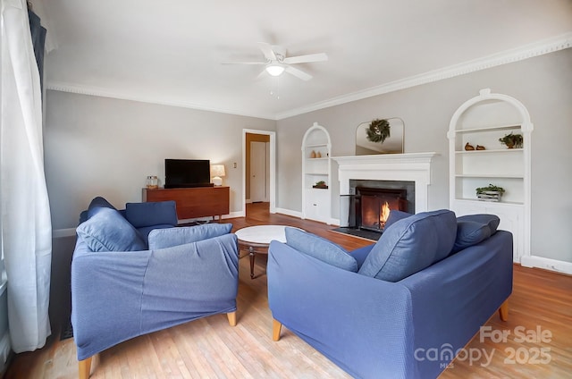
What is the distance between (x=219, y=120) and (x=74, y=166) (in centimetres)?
289

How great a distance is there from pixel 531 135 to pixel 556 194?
73 centimetres

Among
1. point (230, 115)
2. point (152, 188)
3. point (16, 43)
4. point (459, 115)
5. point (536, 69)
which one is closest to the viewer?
point (16, 43)

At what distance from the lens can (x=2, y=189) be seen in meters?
1.60

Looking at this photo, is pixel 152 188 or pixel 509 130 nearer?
pixel 509 130

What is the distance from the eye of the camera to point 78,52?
3469mm

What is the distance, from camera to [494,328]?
2055mm

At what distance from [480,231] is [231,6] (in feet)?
8.64

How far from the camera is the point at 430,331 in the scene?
121 cm

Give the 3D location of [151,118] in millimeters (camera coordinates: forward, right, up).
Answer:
(5539, -2686, 1419)

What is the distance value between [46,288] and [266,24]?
2811 millimetres

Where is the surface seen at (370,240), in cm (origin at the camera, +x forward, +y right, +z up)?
(442, 135, -80)

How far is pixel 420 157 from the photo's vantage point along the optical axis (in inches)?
168

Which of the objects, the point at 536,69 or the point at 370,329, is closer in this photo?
the point at 370,329

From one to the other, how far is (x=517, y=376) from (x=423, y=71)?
378cm

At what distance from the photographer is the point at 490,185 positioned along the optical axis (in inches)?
151

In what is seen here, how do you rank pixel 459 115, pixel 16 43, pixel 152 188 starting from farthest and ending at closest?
1. pixel 152 188
2. pixel 459 115
3. pixel 16 43

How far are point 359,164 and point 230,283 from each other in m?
3.78

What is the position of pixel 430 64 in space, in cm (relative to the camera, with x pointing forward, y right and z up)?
(381, 198, 171)

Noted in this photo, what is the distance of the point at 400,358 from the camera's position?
1.12 metres

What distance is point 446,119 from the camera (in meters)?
4.05

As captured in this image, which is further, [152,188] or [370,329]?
[152,188]

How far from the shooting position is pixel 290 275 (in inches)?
66.7
